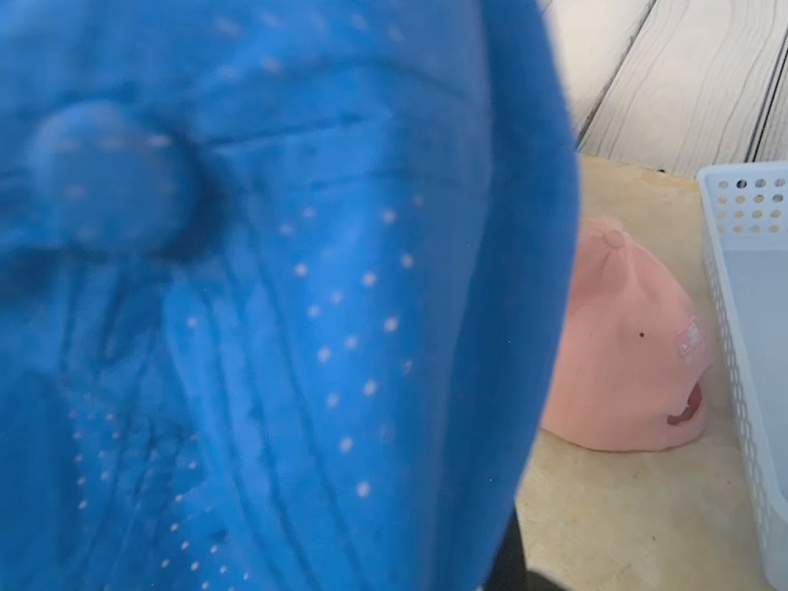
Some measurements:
Which side, left or right, should the arm veer to avoid clipping the blue cap at pixel (146,202)? Return JSON.
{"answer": "right"}
Suppose the pink cap at pixel (636,357) stays put and the gripper edges left from the camera's view. Does the gap between them shrink? Return JSON.
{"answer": "no"}
Taking image rows numbered from the top, is the row of the pink cap at pixel (636,357) minus the row of the blue cap at pixel (146,202) negative or positive? Return JSON.
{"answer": "positive"}
Would a left-to-right scan of this photo reach the blue cap at pixel (146,202) before the pink cap at pixel (636,357)? Return JSON.
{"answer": "yes"}
